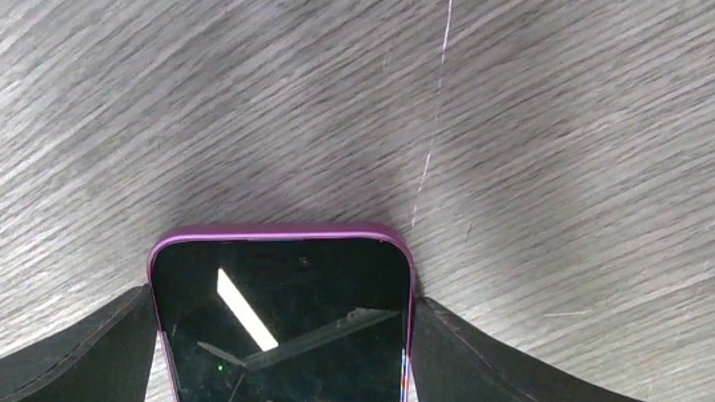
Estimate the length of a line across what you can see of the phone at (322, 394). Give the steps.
Actual span ≈ 7.0 cm
Opposite edges: (175, 394), (405, 394)
Span in the image = 405 - 175 = 230 px
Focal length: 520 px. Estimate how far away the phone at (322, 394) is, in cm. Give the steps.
Distance = focal length · actual span / span in the image = 520 · 7.0 / 230 = 15.8 cm
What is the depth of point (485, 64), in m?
0.12
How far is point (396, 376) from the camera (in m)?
0.15
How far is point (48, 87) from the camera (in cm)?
13.1
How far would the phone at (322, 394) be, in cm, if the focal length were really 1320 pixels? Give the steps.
Distance = focal length · actual span / span in the image = 1320 · 7.0 / 230 = 40.2 cm
